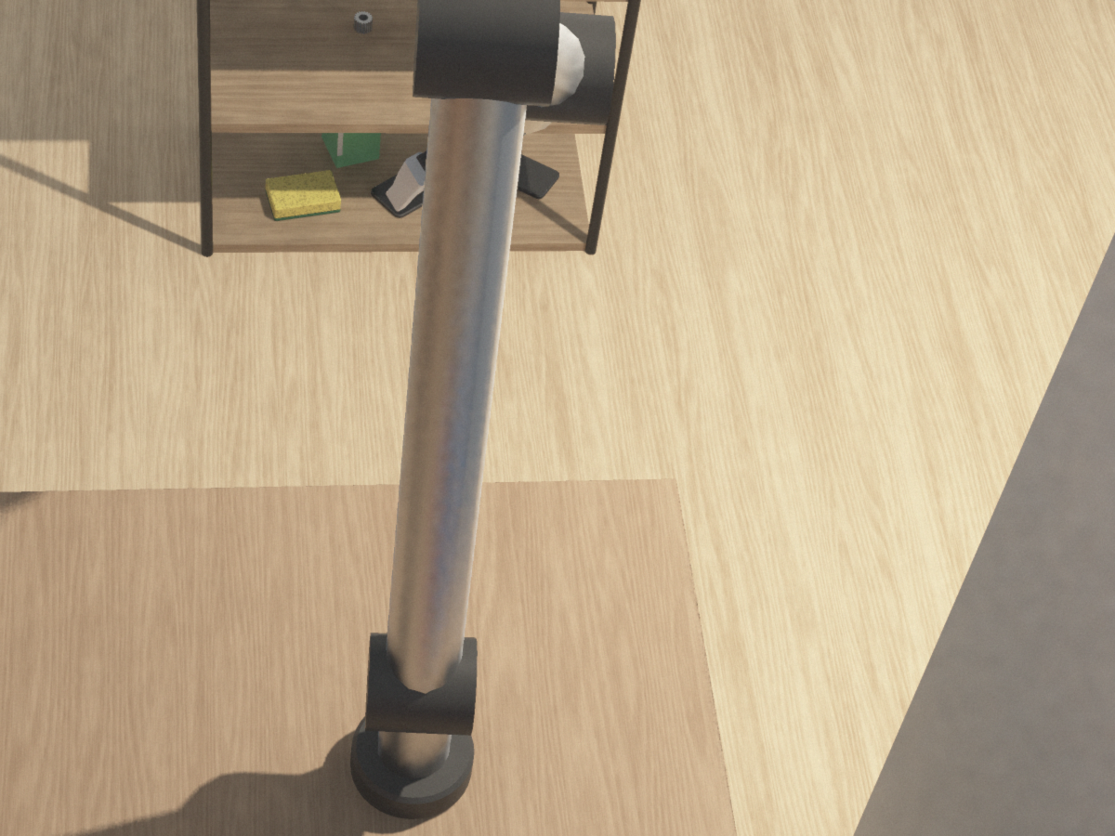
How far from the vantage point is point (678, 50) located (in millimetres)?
3969

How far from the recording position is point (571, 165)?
3.74m

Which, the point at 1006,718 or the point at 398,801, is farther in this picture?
the point at 1006,718

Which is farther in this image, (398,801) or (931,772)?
(931,772)

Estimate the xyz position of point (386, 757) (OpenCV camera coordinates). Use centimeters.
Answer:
(-14.8, 29.5, 199.5)

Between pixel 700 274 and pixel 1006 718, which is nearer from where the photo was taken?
pixel 1006 718

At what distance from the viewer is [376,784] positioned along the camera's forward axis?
1997mm

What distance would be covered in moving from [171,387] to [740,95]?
1144 mm

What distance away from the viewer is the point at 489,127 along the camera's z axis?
4.947 ft

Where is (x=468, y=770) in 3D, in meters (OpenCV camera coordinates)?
(-0.078, 0.310, 2.018)

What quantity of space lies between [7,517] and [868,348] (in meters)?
1.75

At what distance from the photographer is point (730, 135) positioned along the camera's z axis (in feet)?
12.64

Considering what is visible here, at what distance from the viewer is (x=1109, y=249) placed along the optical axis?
2090mm

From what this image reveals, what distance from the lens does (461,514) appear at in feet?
5.78

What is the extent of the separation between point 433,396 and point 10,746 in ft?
1.98

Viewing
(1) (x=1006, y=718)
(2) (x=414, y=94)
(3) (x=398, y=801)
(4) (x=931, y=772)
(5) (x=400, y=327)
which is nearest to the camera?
(2) (x=414, y=94)

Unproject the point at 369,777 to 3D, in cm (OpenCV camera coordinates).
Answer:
(-16.4, 31.3, 200.0)

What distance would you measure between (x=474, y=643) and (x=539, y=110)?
1.550ft

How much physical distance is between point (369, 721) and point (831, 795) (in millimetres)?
1305

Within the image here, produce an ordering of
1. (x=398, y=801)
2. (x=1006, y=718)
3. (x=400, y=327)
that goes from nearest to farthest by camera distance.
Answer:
(x=398, y=801) < (x=1006, y=718) < (x=400, y=327)

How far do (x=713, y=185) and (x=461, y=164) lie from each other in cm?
227.7

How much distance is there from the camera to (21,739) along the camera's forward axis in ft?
6.65

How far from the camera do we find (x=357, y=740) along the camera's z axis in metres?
2.02
